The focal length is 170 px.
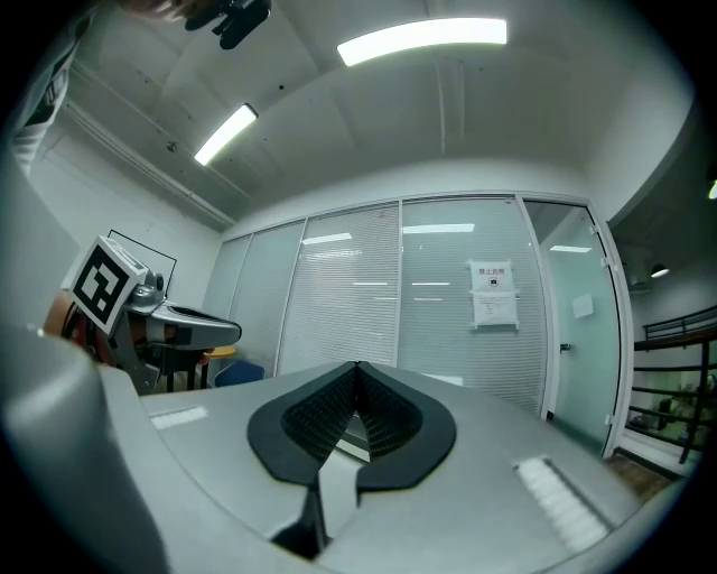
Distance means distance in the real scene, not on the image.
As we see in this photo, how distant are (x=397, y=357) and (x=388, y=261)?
0.723 m

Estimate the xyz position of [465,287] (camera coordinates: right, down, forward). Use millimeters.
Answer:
(736, 36, 1064)

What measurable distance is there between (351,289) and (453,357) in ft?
2.955

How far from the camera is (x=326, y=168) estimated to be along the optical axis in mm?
2098

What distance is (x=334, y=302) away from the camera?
1.405 m

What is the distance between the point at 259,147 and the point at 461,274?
3270mm

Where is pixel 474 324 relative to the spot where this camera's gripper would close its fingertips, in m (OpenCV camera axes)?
(0.760, 0.224, 0.863)

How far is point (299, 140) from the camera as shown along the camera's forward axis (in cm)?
196.7

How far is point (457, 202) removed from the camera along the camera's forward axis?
1270mm

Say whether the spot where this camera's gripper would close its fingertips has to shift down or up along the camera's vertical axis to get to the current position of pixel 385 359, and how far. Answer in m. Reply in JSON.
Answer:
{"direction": "down", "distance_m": 0.483}

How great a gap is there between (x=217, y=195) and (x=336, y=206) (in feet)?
9.729

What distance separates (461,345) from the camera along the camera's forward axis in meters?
0.966

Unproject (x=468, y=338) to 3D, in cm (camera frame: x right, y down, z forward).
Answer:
(71.2, 36.3, 96.2)

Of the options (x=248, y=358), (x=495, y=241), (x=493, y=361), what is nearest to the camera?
(x=493, y=361)

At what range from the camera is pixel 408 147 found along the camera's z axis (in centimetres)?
166.1

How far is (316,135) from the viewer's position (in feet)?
6.195

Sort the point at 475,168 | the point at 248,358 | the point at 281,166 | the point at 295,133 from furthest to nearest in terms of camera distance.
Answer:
the point at 281,166
the point at 295,133
the point at 248,358
the point at 475,168

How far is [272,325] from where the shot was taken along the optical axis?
157.0 centimetres

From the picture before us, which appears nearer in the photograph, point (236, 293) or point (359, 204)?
point (359, 204)

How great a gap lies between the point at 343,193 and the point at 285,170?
1.574 m

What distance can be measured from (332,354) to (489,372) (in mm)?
1120

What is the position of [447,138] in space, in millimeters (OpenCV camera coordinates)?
(1029, -1685, 1488)

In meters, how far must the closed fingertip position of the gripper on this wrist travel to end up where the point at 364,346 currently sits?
1.167

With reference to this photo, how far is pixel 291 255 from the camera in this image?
1.780 metres

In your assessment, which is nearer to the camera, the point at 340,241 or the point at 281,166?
the point at 340,241

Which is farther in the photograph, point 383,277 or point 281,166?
point 281,166

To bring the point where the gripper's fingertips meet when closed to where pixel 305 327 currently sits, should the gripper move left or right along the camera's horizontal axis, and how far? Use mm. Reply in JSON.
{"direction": "left", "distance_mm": 473}
